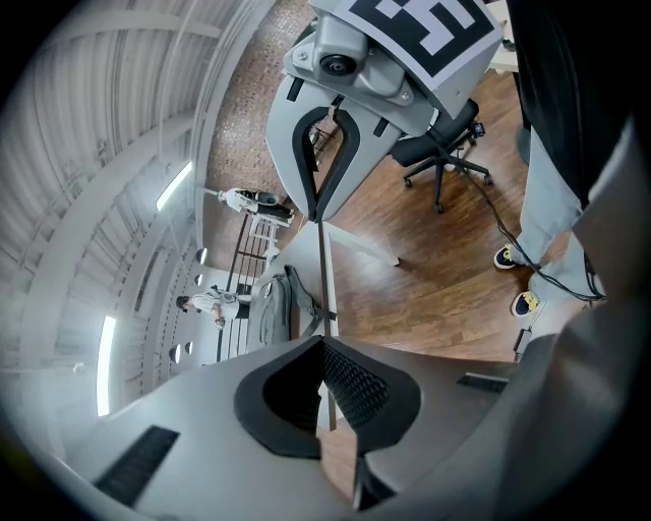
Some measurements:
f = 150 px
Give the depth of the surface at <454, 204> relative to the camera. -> 78.1 cm
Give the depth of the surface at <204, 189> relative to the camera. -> 312.9 cm
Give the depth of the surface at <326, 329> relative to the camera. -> 42.7 cm
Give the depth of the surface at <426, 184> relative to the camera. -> 97.4 cm
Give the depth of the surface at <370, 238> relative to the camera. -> 132.1 cm
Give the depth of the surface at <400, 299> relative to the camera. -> 95.6 cm
